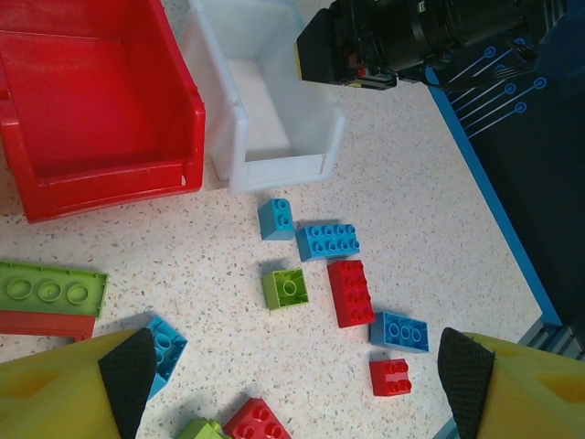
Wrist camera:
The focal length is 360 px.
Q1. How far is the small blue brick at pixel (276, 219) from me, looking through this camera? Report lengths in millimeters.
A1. 321

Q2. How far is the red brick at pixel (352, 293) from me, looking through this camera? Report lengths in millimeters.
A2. 348

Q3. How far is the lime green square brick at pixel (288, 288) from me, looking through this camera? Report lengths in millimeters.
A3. 318

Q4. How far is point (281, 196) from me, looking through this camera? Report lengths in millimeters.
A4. 369

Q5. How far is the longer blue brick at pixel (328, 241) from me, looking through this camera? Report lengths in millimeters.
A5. 355

